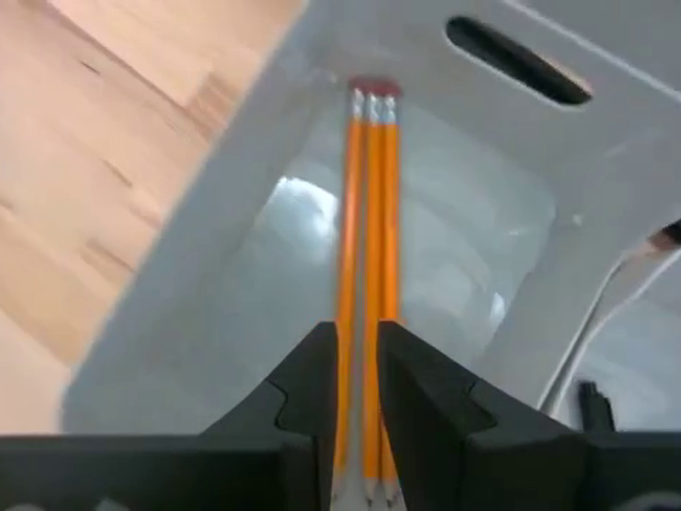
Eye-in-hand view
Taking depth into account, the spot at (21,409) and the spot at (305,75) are 8 inches apart.
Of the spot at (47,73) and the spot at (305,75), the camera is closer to the spot at (305,75).
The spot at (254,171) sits 7 inches from the camera.
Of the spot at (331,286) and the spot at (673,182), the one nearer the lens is the spot at (673,182).
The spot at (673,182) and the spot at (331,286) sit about 5 inches from each other.
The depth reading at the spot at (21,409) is 8 inches.
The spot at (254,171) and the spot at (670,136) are 6 inches apart.
